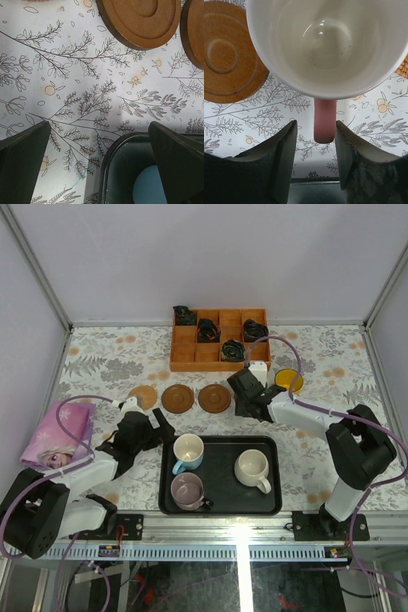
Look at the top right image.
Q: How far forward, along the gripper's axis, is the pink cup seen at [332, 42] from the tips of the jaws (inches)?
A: About 2.6 in.
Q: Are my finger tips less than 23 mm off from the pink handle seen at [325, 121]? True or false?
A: False.
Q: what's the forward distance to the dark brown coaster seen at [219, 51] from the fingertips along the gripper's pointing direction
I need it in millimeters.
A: About 82 mm.
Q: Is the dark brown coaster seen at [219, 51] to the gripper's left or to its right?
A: Left.
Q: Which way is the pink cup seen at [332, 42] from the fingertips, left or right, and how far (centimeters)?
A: Right: 1.6 cm.
